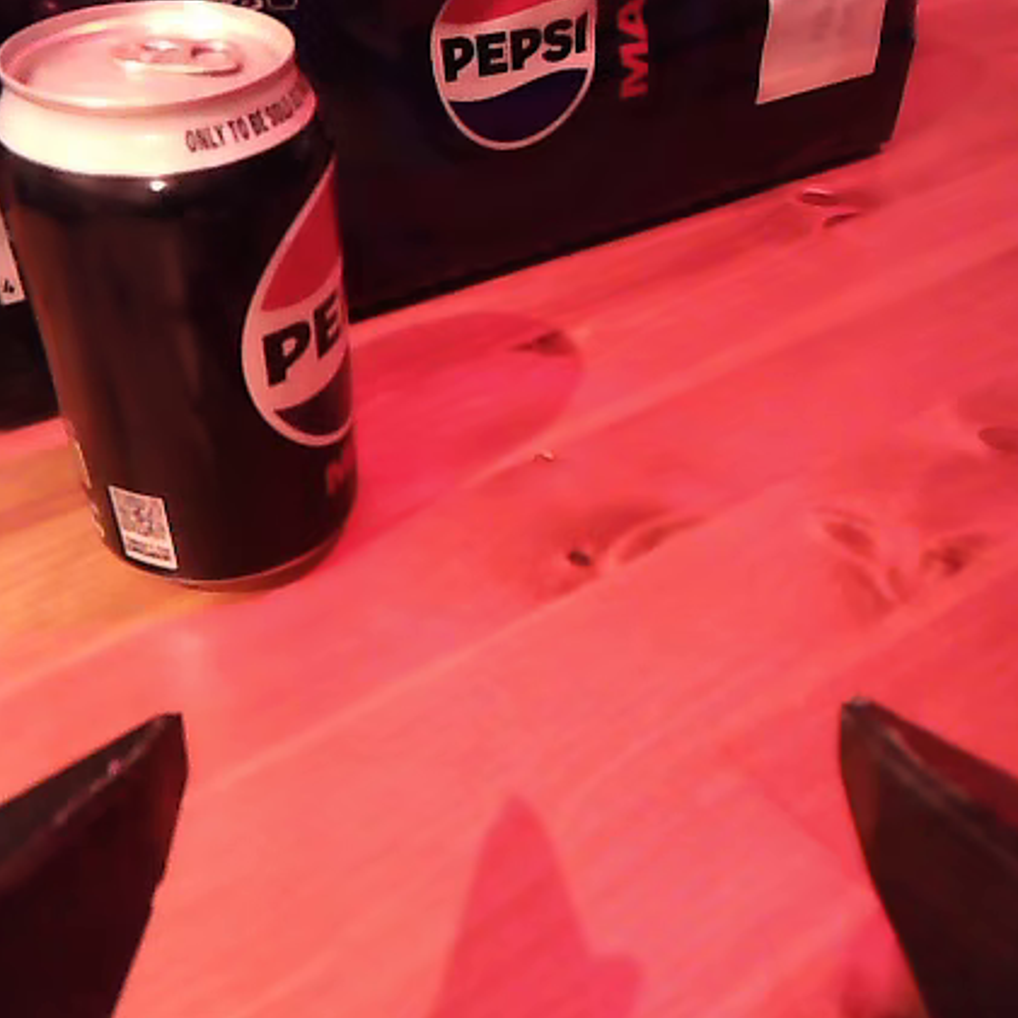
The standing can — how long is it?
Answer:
124 mm.
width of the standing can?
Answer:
61 mm.
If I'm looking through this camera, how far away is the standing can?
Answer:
203 mm.
